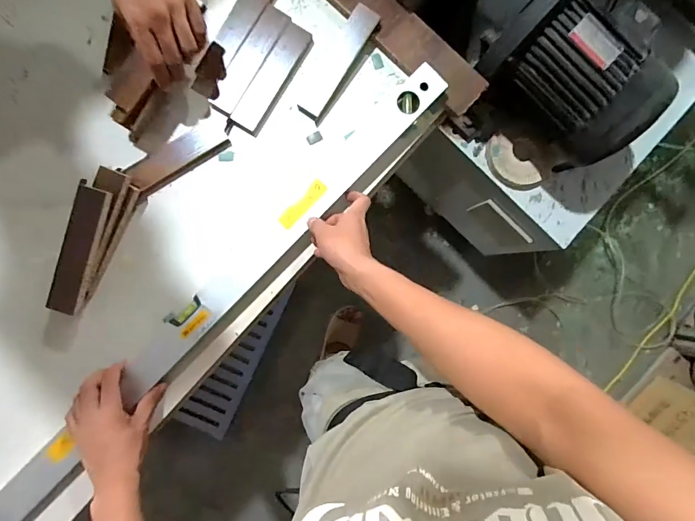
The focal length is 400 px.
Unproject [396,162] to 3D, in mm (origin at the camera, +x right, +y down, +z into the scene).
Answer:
(75, -152, 617)

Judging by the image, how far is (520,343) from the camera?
1.107 ft

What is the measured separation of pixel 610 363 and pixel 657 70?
3.620 ft

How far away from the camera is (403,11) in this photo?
0.600 meters

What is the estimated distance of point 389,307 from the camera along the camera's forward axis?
0.434 meters

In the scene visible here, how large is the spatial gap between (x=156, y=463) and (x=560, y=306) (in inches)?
58.88

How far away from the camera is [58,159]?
0.626m

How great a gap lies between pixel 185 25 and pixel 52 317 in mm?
435

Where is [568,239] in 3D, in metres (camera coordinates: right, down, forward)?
(0.501, -0.048, 0.899)

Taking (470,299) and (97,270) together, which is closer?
(97,270)

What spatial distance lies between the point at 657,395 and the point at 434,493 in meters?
1.474

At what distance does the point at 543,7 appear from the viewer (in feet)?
2.004

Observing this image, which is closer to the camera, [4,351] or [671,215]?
[4,351]

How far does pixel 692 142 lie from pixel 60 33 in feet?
6.369

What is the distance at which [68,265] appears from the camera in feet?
1.721

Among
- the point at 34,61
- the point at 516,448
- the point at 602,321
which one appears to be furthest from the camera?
the point at 602,321

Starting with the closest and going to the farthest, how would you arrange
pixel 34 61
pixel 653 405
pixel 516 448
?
pixel 516 448, pixel 34 61, pixel 653 405

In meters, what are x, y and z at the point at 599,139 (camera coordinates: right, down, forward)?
(0.436, -0.210, 0.688)

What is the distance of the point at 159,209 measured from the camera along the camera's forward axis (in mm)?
583

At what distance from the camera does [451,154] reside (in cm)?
112.7

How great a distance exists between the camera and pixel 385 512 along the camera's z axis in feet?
0.801

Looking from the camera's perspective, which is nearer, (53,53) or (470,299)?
(53,53)

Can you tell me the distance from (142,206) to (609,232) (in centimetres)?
152.1
